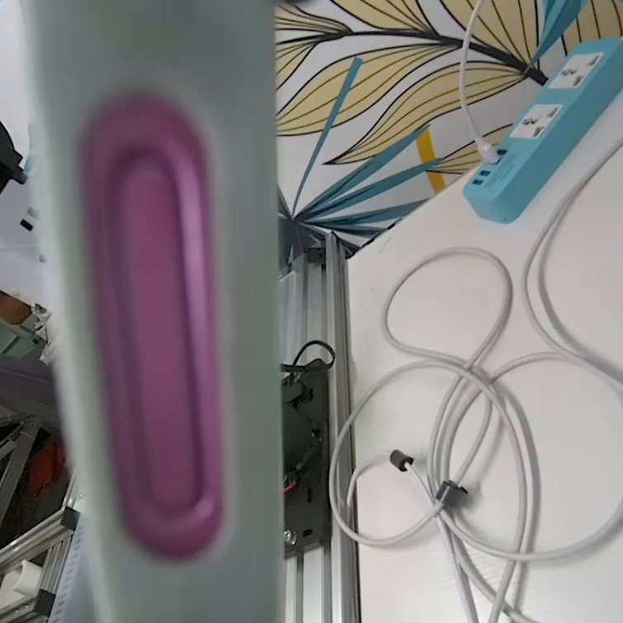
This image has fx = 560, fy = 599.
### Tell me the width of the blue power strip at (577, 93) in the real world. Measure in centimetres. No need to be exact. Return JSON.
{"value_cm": 5}

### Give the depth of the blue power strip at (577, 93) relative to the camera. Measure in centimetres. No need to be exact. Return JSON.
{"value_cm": 47}

